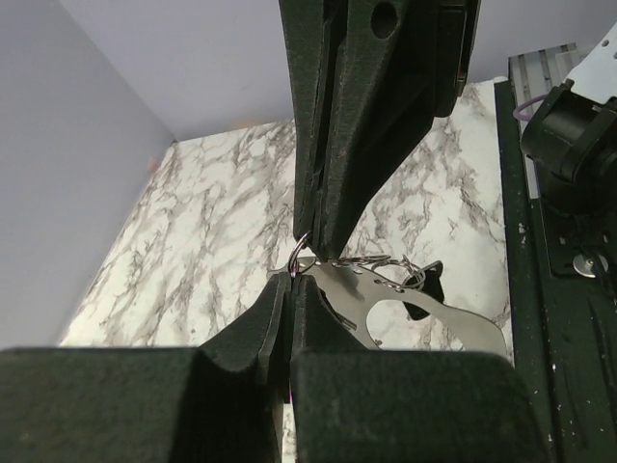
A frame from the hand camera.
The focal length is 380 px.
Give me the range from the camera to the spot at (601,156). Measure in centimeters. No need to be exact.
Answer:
33 centimeters.
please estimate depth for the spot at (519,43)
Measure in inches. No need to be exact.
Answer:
The depth is 24 inches.
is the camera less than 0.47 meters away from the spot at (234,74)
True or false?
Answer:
False
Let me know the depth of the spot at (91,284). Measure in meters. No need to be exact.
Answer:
0.72 meters from the camera.
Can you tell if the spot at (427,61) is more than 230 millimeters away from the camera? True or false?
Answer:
False
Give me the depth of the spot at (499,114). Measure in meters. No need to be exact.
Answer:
Estimated at 0.57 meters.
